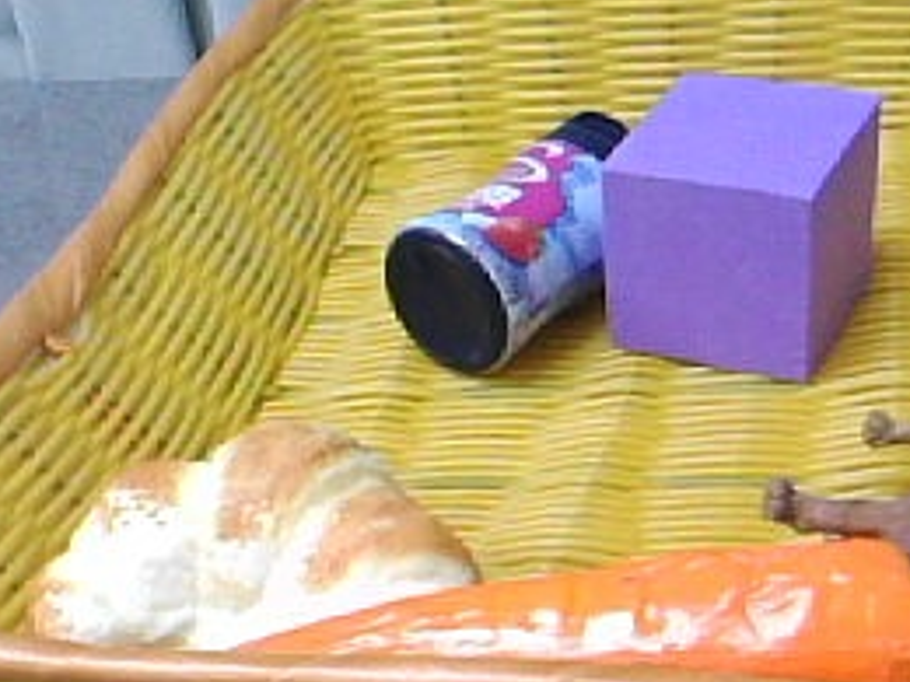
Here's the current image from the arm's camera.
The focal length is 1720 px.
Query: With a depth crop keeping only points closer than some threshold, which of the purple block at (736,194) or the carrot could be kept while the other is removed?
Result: The carrot.
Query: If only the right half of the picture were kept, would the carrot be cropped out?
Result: No.
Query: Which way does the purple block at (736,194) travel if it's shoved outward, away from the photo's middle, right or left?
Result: Right.
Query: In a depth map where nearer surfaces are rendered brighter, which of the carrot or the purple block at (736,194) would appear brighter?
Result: The carrot.
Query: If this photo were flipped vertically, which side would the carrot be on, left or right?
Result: Right.
